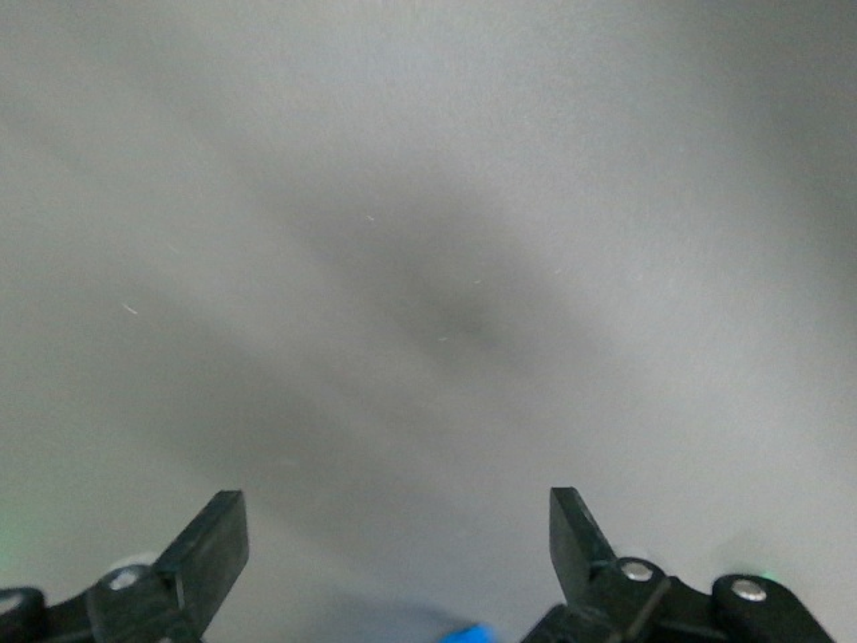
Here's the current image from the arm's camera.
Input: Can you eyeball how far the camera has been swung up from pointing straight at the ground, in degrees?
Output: 24°.
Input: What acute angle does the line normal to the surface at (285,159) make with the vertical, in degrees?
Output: 0°.
